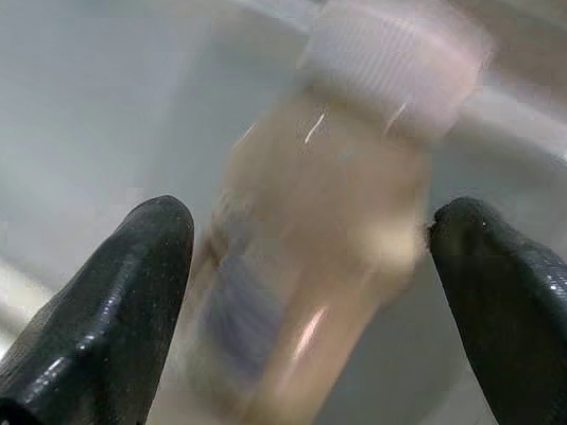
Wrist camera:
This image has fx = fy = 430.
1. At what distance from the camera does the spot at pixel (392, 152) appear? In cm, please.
8.4 centimetres
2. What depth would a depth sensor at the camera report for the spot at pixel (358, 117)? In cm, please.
8.3 centimetres
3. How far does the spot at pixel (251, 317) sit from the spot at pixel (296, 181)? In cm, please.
2.8 centimetres
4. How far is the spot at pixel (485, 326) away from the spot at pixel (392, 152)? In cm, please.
3.6 centimetres
